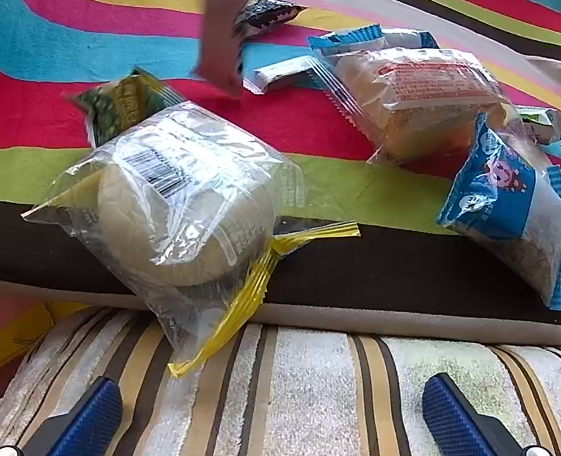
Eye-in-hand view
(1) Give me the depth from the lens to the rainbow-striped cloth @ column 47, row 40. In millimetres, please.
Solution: 214 mm
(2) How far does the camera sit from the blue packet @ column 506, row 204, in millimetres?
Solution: 144 mm
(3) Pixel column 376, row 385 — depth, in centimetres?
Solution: 10.4 cm
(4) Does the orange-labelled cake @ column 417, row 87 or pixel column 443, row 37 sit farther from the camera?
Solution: pixel column 443, row 37
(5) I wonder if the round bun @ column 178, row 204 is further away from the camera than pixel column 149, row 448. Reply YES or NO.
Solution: YES
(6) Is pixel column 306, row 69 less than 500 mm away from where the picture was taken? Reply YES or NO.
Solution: YES
